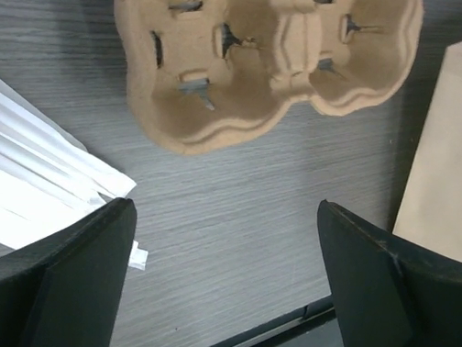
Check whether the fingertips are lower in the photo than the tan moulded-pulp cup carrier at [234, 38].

yes

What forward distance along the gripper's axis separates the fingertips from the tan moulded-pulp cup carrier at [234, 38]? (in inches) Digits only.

5.2

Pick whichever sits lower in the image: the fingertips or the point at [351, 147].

the fingertips

